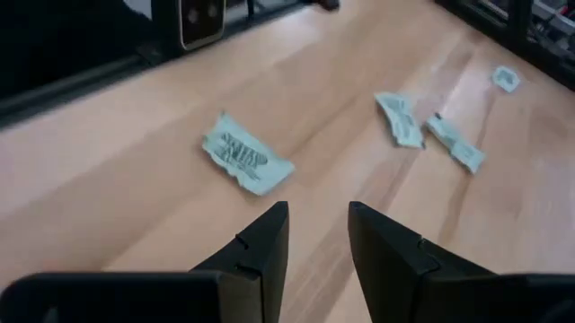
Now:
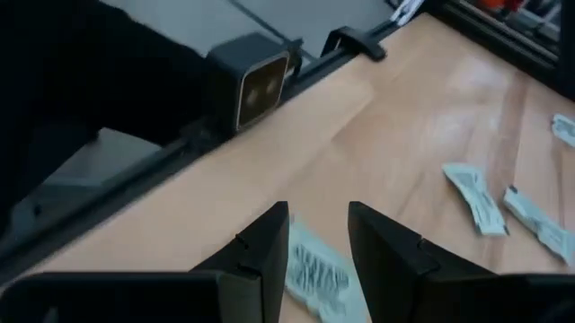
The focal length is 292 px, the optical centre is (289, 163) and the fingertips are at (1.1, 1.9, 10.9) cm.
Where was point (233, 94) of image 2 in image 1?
[174, 6]
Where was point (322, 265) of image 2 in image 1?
[246, 149]
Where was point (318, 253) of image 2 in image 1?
[243, 141]
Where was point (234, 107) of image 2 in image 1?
[176, 20]
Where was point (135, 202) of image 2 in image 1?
[75, 101]
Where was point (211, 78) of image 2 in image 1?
out of view
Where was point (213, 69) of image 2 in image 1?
out of view
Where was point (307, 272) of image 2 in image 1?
[231, 151]
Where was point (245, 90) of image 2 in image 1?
[185, 6]
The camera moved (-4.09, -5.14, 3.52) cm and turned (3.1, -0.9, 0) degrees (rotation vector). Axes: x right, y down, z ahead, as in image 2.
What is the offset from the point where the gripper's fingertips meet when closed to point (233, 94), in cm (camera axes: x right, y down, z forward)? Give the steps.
Same point in image 1: (174, 6)
Lens distortion: small
Corrected for the turn = (174, 6) rotated by (-3.1, 0.9, 0) degrees = (182, 27)
Parallax in y = 27 - 94 = -67 px
Pixels from centre = 27 - 163 = -136 px
Depth = (focal length * move down - pixels from centre * move ahead) / parallax = (292 * (-5.14) - (-136) * 3.52) / (-67) = (-1500.88 - (-478.72)) / (-67) = -1022.16 / (-67) = 15.3 cm
Right of the camera = (x - centre x) * depth / focal length = (233 - 289) * 15.3 / 292 = -2.9 cm
Down from the camera = (y - centre y) * depth / focal length = (94 - 163) * 15.3 / 292 = -3.6 cm
From the fingertips = (right, down, depth) - fingertips = (-2.9, -3.6, 15.3) - (1.1, 1.9, 10.9) = (-4.0, -5.5, 4.4) cm
Would closing now pinch that exact spot? no
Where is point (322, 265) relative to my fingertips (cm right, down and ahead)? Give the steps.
Same point in image 1: (246, 149)
Lens distortion: small
Corrected for the turn = (246, 149) rotated by (-3.1, 0.9, 0) degrees = (251, 165)
Parallax in y = 165 - 265 = -100 px
Pixels from centre = 165 - 163 = 2 px
Depth = (focal length * move down - pixels from centre * move ahead) / parallax = (292 * (-5.14) - 2 * 3.52) / (-100) = (-1500.88 - 7.04) / (-100) = -1507.92 / (-100) = 15.1 cm
Right of the camera = (x - centre x) * depth / focal length = (322 - 289) * 15.1 / 292 = 1.7 cm
Down from the camera = (y - centre y) * depth / focal length = (265 - 163) * 15.1 / 292 = 5.3 cm
From the fingertips = (right, down, depth) - fingertips = (1.7, 5.3, 15.1) - (1.1, 1.9, 10.9) = (0.6, 3.4, 4.2) cm
Would closing now pinch that exact spot? no
